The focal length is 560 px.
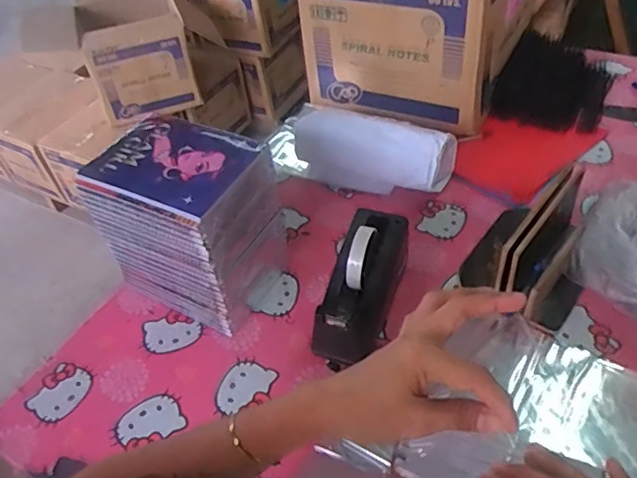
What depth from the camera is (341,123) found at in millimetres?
976

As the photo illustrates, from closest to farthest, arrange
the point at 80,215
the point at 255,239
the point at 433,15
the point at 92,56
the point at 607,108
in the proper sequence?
the point at 255,239 → the point at 433,15 → the point at 607,108 → the point at 92,56 → the point at 80,215

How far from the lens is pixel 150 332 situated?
2.644 feet

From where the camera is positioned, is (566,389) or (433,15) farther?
(433,15)

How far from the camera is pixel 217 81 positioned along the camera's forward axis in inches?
101.63

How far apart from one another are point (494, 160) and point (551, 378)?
1.437 feet

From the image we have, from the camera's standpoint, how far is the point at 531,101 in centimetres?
110.3

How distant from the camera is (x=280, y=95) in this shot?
268.7 cm

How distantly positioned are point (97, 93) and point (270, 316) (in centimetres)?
178.8

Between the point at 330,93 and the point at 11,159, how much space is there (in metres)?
1.946

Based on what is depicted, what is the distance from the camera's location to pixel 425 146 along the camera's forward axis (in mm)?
882

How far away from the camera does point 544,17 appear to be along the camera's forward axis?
2.456 m

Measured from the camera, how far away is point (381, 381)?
1.241ft

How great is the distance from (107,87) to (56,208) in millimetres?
766

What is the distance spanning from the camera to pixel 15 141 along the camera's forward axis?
2.283 m

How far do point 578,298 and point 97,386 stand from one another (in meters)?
0.657

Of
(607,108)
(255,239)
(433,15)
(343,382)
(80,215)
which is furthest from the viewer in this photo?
(80,215)

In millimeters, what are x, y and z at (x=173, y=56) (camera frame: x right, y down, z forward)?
(-542, -678, 2077)

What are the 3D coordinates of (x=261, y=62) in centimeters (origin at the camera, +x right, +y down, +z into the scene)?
(-26.0, -79.9, 252.9)

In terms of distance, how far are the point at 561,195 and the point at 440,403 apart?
48.9 centimetres

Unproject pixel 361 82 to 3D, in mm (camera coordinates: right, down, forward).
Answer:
(84, -304, 1092)

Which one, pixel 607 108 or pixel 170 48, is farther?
pixel 170 48

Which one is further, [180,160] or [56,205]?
[56,205]
